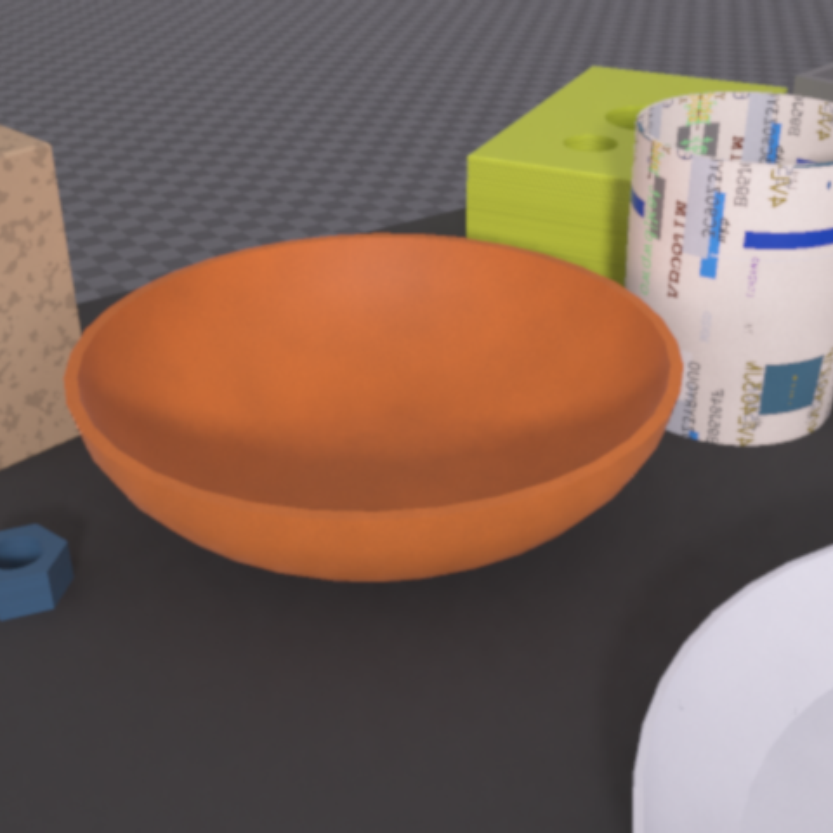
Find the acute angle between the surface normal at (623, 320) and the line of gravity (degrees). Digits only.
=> 77
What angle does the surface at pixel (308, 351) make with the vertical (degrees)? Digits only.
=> 51
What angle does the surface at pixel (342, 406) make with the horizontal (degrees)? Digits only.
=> 2
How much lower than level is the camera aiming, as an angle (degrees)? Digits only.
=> 30
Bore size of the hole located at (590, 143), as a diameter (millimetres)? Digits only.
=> 18
